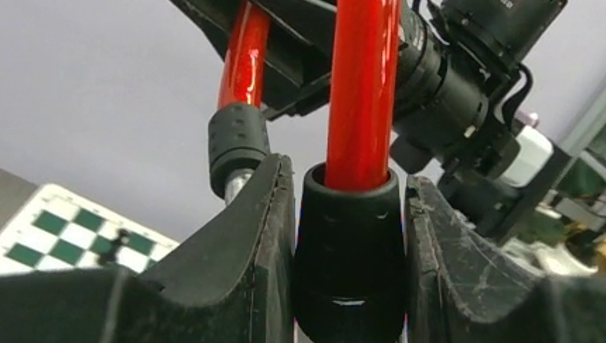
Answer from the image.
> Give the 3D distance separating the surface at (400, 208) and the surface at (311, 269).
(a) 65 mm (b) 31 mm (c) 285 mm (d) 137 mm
b
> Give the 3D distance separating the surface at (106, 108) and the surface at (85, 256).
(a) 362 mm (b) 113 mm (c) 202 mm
c
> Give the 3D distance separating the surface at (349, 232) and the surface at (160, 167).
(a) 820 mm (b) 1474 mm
a
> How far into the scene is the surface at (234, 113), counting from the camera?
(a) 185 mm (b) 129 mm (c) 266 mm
a
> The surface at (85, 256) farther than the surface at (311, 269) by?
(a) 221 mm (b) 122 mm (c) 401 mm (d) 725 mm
d
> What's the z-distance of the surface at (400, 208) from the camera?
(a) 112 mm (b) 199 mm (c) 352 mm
a
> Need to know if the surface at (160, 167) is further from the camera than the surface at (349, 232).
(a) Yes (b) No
a
